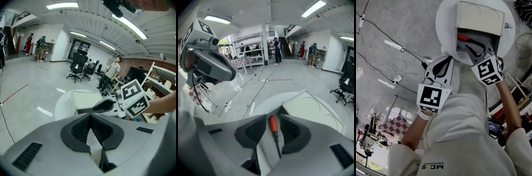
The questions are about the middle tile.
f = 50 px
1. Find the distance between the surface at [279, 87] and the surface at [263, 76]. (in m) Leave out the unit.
0.86
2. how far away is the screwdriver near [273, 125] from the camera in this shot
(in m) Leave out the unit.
0.16
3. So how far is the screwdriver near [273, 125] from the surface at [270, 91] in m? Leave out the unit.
1.13
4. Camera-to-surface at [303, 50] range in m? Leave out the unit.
2.55
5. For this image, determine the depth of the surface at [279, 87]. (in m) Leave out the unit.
1.33
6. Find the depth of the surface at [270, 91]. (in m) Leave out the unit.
1.28
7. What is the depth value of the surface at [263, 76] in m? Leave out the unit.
1.93
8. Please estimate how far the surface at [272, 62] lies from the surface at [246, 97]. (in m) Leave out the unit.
2.75
